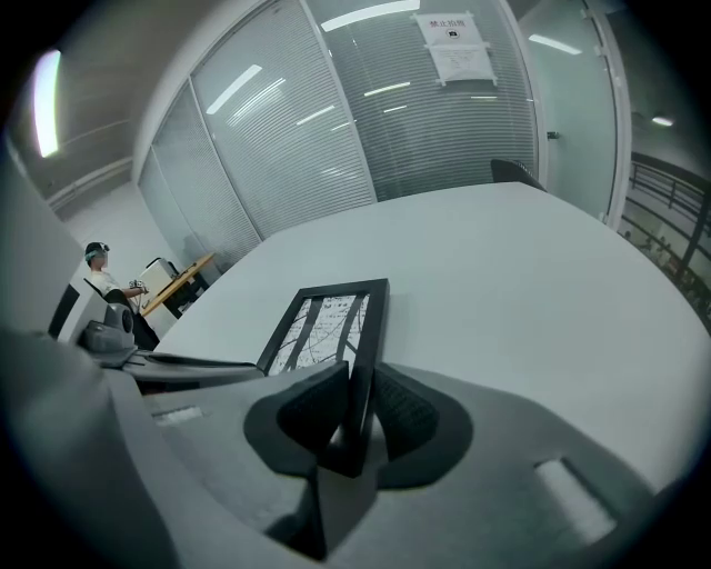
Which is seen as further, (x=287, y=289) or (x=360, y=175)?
(x=360, y=175)

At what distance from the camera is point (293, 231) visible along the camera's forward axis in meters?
0.618

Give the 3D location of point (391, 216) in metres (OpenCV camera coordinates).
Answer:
(0.087, -0.164, 0.411)

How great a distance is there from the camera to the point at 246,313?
268 millimetres

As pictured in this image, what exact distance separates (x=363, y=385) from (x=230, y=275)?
57.3 centimetres

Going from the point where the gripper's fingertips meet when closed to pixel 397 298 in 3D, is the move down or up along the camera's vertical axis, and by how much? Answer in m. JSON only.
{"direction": "up", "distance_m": 0.033}

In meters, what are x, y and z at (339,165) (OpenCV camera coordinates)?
(-0.114, -0.728, 0.940)

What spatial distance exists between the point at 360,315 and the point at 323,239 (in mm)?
325

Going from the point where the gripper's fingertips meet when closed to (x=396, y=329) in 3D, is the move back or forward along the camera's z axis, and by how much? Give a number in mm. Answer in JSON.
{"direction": "forward", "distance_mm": 52}

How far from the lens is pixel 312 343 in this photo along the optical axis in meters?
0.143

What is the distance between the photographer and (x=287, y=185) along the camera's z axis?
1.082m

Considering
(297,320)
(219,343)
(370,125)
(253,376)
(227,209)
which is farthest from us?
(227,209)

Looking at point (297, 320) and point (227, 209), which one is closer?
point (297, 320)

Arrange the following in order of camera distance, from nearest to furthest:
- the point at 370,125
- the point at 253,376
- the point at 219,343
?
the point at 253,376 < the point at 219,343 < the point at 370,125

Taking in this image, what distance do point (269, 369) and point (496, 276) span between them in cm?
25.8

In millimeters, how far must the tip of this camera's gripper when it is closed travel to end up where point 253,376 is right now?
79

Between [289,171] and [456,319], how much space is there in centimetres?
131.4

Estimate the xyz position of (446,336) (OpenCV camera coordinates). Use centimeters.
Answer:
(7.8, 4.9, 13.5)

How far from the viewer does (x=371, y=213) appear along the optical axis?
18.60 inches

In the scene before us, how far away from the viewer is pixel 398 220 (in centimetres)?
37.1

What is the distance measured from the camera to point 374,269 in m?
0.248

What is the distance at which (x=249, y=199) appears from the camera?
120.9cm

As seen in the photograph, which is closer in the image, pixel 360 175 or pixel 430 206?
pixel 430 206

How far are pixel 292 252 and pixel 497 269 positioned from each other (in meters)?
0.433

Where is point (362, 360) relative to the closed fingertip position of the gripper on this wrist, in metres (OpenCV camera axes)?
(0.011, 0.007, 0.012)

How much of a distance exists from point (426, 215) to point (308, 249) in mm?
291

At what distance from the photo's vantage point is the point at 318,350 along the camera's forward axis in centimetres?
13.8
